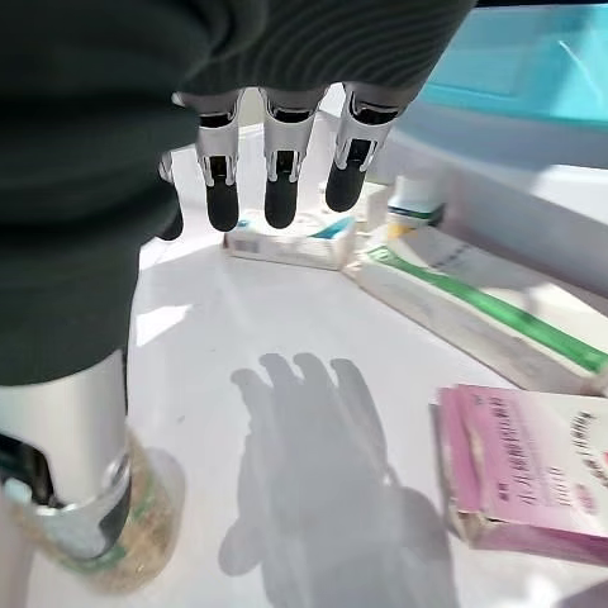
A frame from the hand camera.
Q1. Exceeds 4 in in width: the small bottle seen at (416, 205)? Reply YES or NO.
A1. NO

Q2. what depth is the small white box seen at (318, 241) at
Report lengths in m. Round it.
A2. 0.36 m

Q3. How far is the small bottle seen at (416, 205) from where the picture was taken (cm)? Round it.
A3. 35 cm

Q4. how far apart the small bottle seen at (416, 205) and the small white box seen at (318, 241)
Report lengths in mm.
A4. 93 mm

